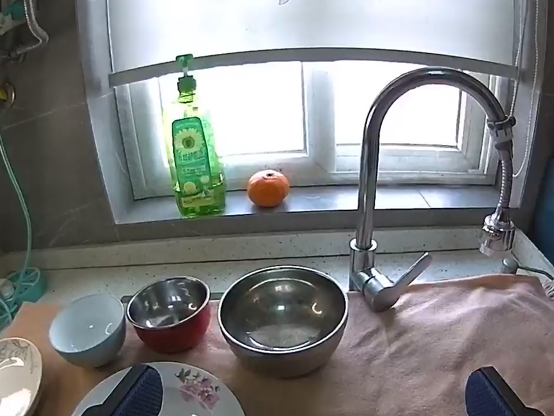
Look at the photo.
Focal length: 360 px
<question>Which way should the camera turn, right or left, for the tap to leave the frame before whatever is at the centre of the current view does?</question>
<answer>left</answer>
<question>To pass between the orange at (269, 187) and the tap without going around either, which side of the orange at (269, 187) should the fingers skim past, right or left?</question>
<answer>right</answer>
